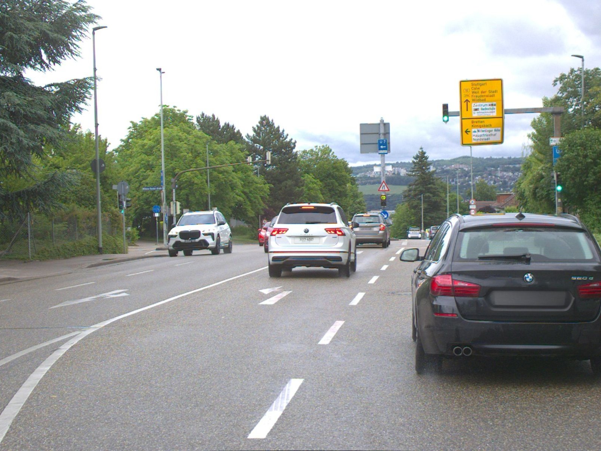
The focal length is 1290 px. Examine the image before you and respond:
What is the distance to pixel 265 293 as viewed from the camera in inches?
903

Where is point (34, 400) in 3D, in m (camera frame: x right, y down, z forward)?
(-2.14, 1.39, 10.34)

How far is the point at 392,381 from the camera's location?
11377mm

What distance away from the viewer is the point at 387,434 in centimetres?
875

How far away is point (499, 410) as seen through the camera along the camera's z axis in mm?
9748

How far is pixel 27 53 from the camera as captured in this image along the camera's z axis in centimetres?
4161

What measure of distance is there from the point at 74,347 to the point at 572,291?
6185 mm

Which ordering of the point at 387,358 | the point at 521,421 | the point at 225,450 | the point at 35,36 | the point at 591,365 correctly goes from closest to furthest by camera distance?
the point at 225,450 < the point at 521,421 < the point at 591,365 < the point at 387,358 < the point at 35,36

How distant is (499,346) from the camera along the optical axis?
33.6 ft

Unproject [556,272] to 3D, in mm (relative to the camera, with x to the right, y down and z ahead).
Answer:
(2033, 372, 10217)

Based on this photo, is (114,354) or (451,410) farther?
(114,354)

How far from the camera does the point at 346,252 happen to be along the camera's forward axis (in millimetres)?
27726

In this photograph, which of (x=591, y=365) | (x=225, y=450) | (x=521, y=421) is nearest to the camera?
(x=225, y=450)

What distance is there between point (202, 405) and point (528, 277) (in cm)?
277

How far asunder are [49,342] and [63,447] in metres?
6.76

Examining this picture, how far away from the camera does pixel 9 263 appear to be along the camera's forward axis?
39891 millimetres

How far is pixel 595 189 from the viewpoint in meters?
57.8

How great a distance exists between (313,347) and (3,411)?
5098 millimetres

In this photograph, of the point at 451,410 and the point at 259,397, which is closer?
the point at 451,410

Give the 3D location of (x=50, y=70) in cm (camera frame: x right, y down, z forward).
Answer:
(-844, -520, 4354)

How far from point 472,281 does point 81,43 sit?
118 feet

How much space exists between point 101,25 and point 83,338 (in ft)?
104
